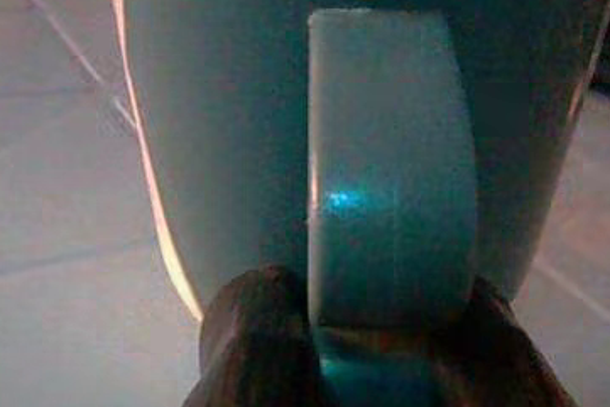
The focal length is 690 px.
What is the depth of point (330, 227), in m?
0.064
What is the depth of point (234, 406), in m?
0.065
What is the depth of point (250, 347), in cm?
7.2
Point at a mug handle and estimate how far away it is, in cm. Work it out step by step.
Position in the image: (392, 178)
Opposite edges: (310, 168), (473, 168)
Apparent span = 473 - 310 = 163 px
Real span ≈ 1.5 cm
Depth = focal length * real span / apparent span = 690 * 1.5 / 163 = 6.3 cm
